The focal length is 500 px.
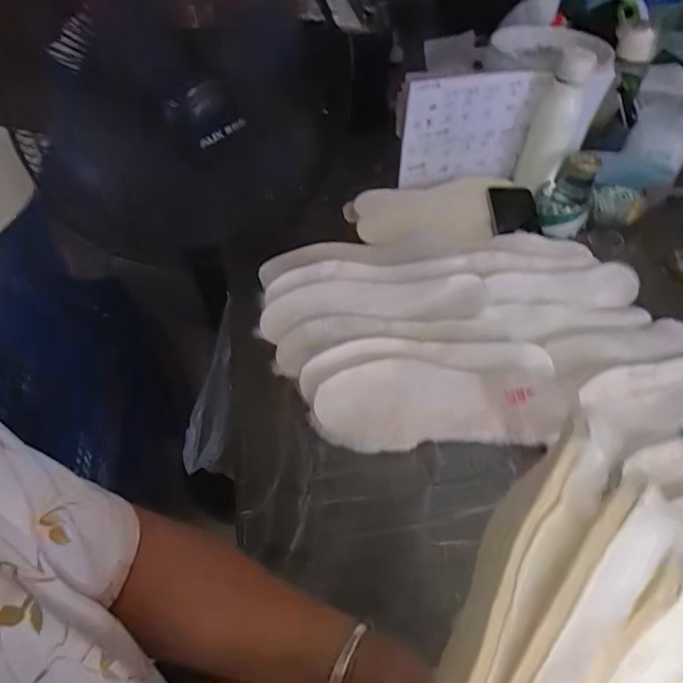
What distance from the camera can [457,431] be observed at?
550 millimetres

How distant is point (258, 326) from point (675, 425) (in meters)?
0.49

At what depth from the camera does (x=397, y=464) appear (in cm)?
52.6

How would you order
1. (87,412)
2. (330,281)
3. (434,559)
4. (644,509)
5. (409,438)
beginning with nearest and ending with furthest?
1. (644,509)
2. (434,559)
3. (409,438)
4. (330,281)
5. (87,412)

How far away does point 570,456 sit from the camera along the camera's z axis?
0.20 m

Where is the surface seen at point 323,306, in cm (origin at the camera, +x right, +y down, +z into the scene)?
(-2.3, -4.5, 63.6)

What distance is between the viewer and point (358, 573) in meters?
0.46

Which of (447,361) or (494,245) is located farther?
(494,245)

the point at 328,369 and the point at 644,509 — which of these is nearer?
the point at 644,509

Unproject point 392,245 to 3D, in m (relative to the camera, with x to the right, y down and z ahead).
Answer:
(0.075, -0.141, 0.734)

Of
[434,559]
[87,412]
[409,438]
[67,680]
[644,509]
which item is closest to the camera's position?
[644,509]

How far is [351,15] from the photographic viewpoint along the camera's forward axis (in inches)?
46.78

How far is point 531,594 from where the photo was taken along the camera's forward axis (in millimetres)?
198

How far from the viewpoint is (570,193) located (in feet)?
2.59

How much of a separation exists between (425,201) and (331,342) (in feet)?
1.17

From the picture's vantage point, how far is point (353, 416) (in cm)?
54.2

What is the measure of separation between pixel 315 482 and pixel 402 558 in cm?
11.2

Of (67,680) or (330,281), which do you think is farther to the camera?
(330,281)

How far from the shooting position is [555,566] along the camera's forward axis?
19.5 centimetres

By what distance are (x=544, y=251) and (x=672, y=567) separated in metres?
0.60

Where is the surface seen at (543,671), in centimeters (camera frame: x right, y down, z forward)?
(7.7, 12.6, 19.1)

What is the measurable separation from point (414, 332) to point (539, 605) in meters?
0.44

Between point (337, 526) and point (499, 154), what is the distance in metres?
0.67
